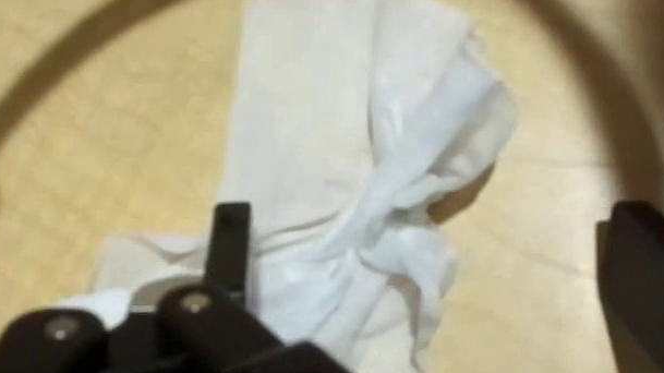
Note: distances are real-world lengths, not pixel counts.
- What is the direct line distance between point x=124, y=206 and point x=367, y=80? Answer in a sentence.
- Point x=124, y=206 and point x=367, y=80 are 3 inches apart.
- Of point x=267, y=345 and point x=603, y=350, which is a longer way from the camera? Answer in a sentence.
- Given point x=267, y=345 and point x=603, y=350, the farther one from the lens is point x=603, y=350.
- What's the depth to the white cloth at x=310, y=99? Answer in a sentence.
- In this image, the depth of the white cloth at x=310, y=99 is roughly 8 inches.
